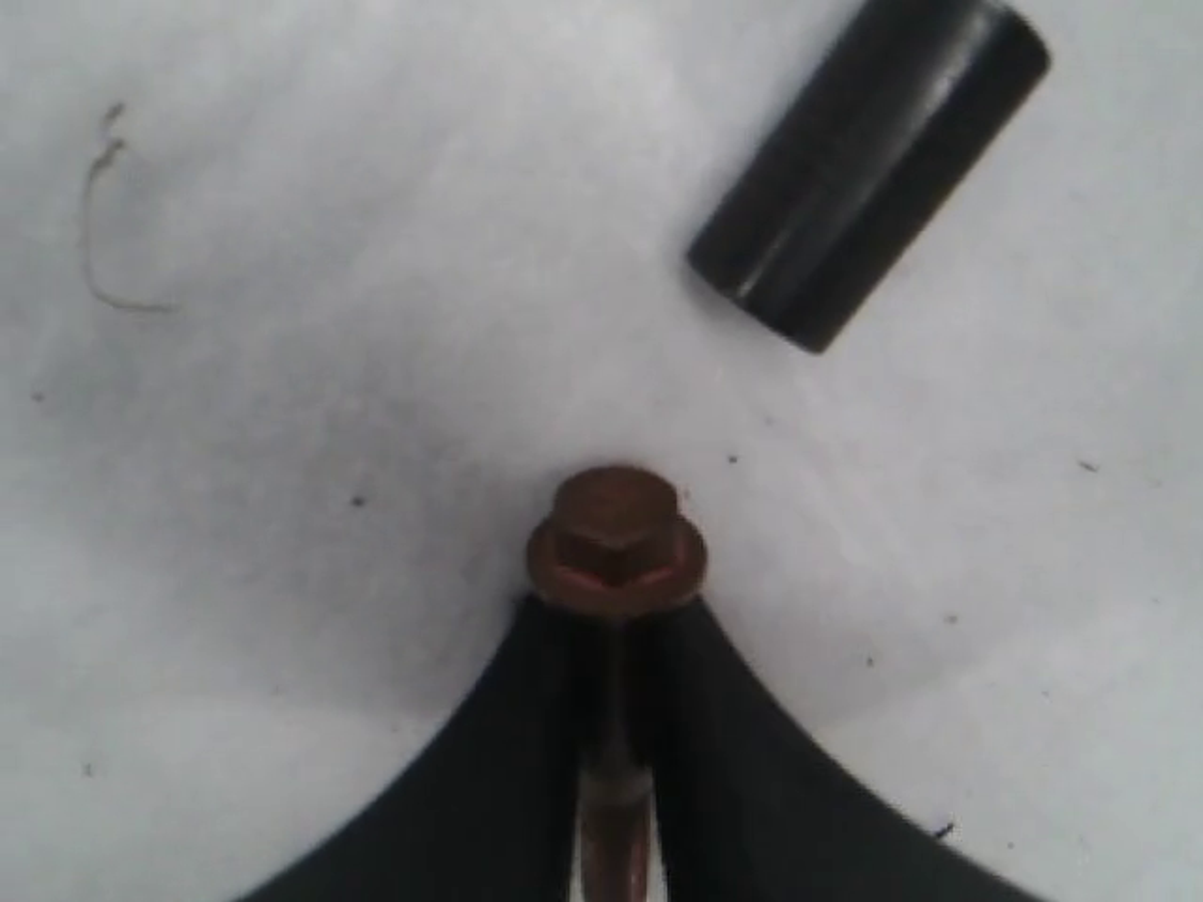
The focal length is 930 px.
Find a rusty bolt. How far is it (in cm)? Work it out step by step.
Pixel: (615, 553)
Edge pixels: (617, 466), (617, 619)
Size in pixels = 619 - 466 = 153 px
Actual size ≈ 1.4 cm
Depth = focal length * actual size / size in pixels = 930 * 1.4 / 153 = 8.5 cm
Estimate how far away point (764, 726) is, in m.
0.084
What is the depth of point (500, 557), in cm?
11.1
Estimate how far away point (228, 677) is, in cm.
11.1
